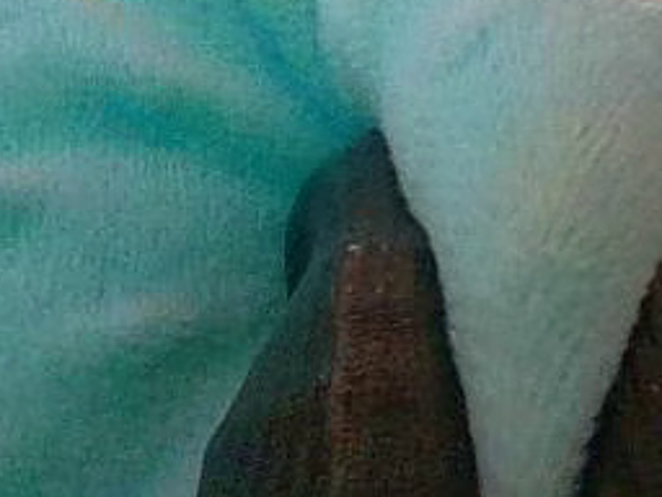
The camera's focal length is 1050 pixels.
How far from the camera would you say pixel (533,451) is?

about 0.06 meters

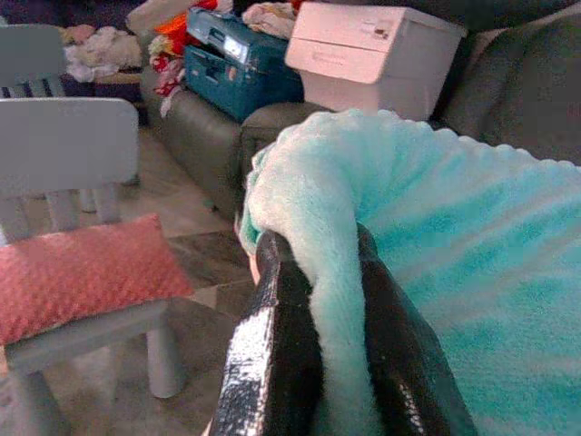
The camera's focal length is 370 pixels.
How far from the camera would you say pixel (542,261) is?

about 0.12 meters

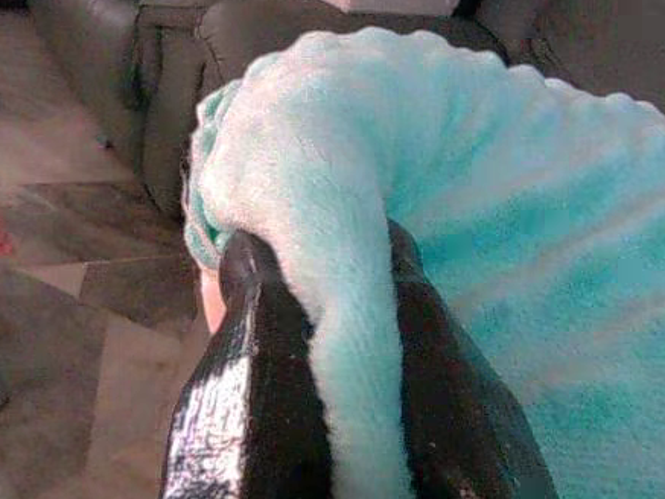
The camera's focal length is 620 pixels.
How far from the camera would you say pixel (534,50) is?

about 1.16 meters

